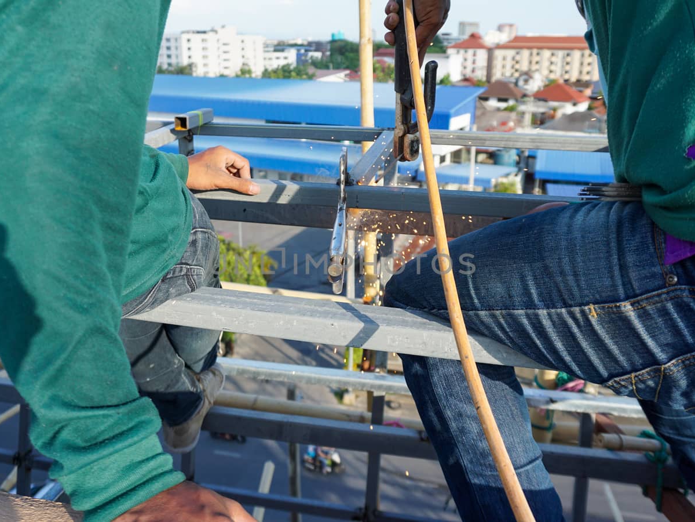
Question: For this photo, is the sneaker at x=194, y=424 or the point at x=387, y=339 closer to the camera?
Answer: The point at x=387, y=339.

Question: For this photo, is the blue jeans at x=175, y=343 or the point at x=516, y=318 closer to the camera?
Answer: The point at x=516, y=318.

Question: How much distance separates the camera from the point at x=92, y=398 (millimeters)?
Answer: Approx. 934 millimeters.

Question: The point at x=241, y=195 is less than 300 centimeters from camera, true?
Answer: Yes.

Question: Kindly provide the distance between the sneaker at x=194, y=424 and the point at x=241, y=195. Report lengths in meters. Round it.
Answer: Approx. 0.48 meters.

